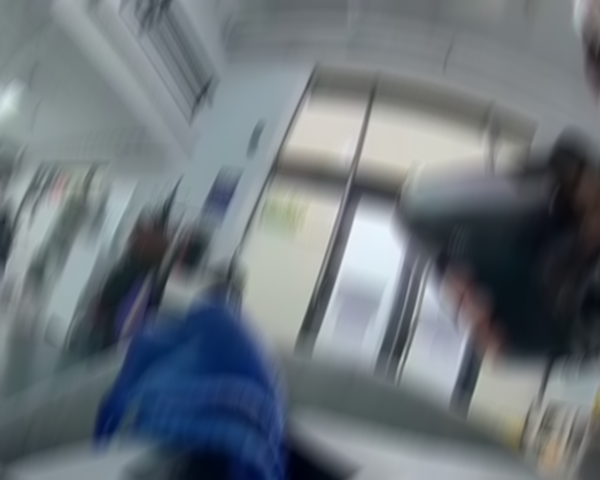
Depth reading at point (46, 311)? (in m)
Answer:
1.77
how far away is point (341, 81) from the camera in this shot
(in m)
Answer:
3.76
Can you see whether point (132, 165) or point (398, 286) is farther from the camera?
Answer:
point (132, 165)
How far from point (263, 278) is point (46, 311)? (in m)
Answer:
2.46
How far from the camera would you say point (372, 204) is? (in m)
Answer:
2.77
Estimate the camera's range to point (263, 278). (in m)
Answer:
2.53
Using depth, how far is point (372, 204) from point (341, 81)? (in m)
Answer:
2.31
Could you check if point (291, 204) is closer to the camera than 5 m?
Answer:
Yes.
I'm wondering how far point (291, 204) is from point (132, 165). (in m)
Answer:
2.35
